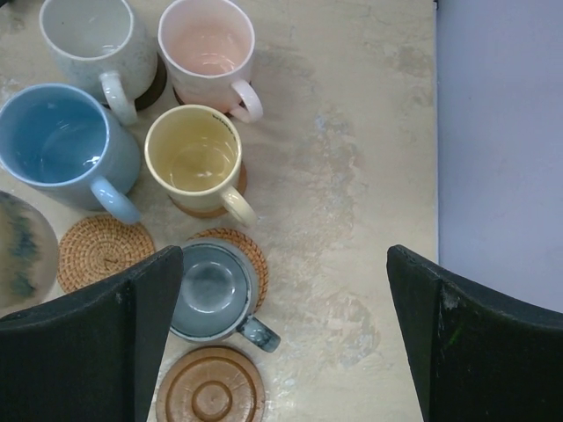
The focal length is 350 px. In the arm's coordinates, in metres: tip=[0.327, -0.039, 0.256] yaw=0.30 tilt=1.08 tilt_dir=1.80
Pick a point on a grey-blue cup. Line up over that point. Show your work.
Grey-blue cup: at (217, 298)
Going straight down, the gripper lands at: (255, 269)
Gap right in the image ≈ -0.039 m
Gap up in the image ≈ -0.031 m
Image right, in the arm's axes = (cos(yaw), sin(yaw)) = (cos(0.30), sin(0.30)) = (0.955, 0.296)
Image up, in the arm's axes = (-sin(yaw), cos(yaw)) = (-0.296, 0.955)
Move = gap right · image right + gap up · image up = -0.039 · (0.955, 0.296) + (-0.031) · (-0.296, 0.955) = (-0.028, -0.041) m
Target = tip + move = (0.327, -0.039) + (-0.028, -0.041) = (0.299, -0.080) m
Distance to move = √((-0.028)² + (-0.041)²) = 0.050 m
Already lined up (within 0.02 m)? 0.050 ≥ 0.02, so no
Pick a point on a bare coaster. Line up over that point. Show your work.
Bare coaster: at (214, 384)
Going straight down, the gripper lands at: (255, 269)
Gap right in the image ≈ -0.041 m
Gap up in the image ≈ -0.119 m
Image right, in the arm's axes = (cos(yaw), sin(yaw)) = (cos(0.30), sin(0.30)) = (0.955, 0.296)
Image up, in the arm's axes = (-sin(yaw), cos(yaw)) = (-0.296, 0.955)
Move = gap right · image right + gap up · image up = -0.041 · (0.955, 0.296) + (-0.119) · (-0.296, 0.955) = (-0.004, -0.126) m
Target = tip + move = (0.327, -0.039) + (-0.004, -0.126) = (0.323, -0.165) m
Distance to move = √((-0.004)² + (-0.126)²) = 0.126 m
Already lined up (within 0.02 m)? 0.126 ≥ 0.02, so no
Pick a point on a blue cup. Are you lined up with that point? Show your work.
Blue cup: at (63, 144)
Going straight down, the gripper lands at: (255, 269)
Gap right in the image ≈ -0.204 m
Gap up in the image ≈ 0.127 m
Image right, in the arm's axes = (cos(yaw), sin(yaw)) = (cos(0.30), sin(0.30)) = (0.955, 0.296)
Image up, in the arm's axes = (-sin(yaw), cos(yaw)) = (-0.296, 0.955)
Move = gap right · image right + gap up · image up = -0.204 · (0.955, 0.296) + 0.127 · (-0.296, 0.955) = (-0.232, 0.061) m
Target = tip + move = (0.327, -0.039) + (-0.232, 0.061) = (0.095, 0.022) m
Distance to move = √((-0.232)² + 0.061²) = 0.240 m
Lined up (within 0.02 m)? 0.240 ≥ 0.02, so no
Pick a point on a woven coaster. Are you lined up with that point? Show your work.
Woven coaster: at (100, 246)
Going straight down, the gripper lands at: (255, 269)
Gap right in the image ≈ -0.163 m
Gap up in the image ≈ 0.022 m
Image right, in the arm's axes = (cos(yaw), sin(yaw)) = (cos(0.30), sin(0.30)) = (0.955, 0.296)
Image up, in the arm's axes = (-sin(yaw), cos(yaw)) = (-0.296, 0.955)
Move = gap right · image right + gap up · image up = -0.163 · (0.955, 0.296) + 0.022 · (-0.296, 0.955) = (-0.162, -0.027) m
Target = tip + move = (0.327, -0.039) + (-0.162, -0.027) = (0.165, -0.066) m
Distance to move = √((-0.162)² + (-0.027)²) = 0.164 m
Lined up (within 0.02 m)? 0.164 ≥ 0.02, so no
